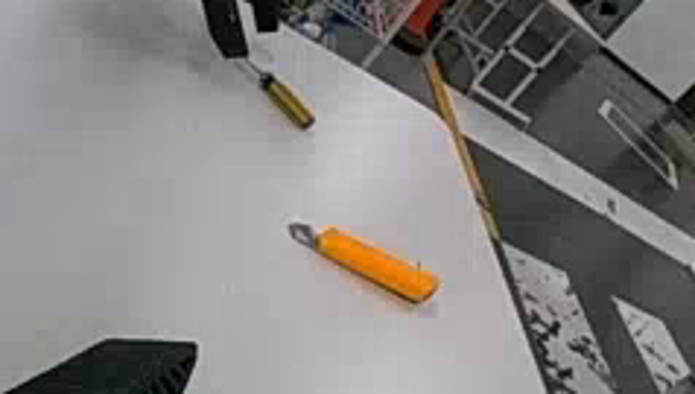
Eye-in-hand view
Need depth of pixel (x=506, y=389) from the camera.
583 mm.
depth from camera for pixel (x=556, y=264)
2735 mm.
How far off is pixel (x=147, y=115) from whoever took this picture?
570 mm.
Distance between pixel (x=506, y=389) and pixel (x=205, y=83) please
419 mm.
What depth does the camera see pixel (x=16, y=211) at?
425 mm.
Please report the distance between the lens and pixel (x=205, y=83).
660 mm.
